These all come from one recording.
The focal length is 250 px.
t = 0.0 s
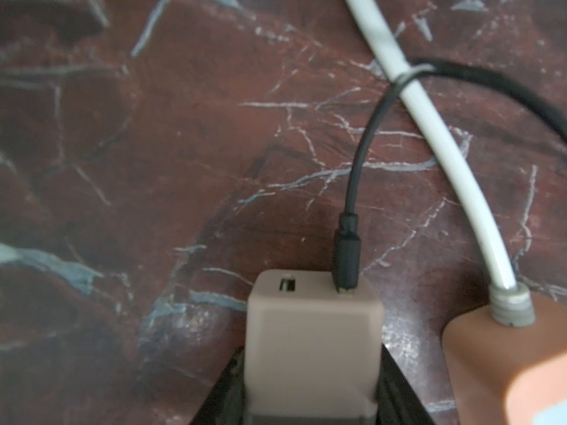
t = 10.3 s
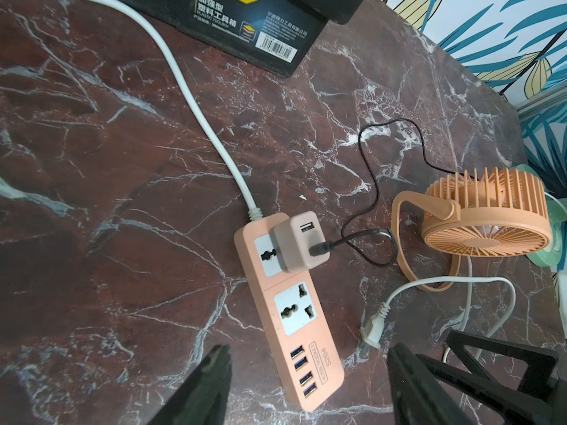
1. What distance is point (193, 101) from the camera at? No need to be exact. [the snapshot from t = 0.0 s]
92 mm
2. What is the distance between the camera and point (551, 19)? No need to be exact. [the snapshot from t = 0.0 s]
88 mm
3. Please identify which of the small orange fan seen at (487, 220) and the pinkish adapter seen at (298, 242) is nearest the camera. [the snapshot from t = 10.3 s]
the pinkish adapter
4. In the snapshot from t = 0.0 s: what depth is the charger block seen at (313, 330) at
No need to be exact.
70 mm
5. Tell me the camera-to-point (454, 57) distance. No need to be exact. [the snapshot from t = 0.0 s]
90 mm
